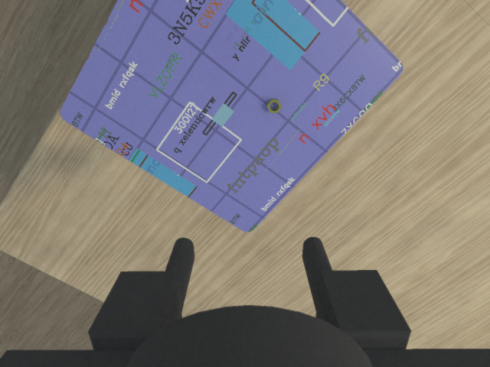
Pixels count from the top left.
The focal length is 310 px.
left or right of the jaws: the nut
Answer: right
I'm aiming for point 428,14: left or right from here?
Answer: right
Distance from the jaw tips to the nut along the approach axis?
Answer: 21.2 centimeters
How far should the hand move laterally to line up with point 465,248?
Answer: right 29.2 centimeters
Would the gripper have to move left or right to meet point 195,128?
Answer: left
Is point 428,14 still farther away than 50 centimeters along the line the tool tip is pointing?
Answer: no
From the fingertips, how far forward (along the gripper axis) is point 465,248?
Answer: 24.0 centimeters
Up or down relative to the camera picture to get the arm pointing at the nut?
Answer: up
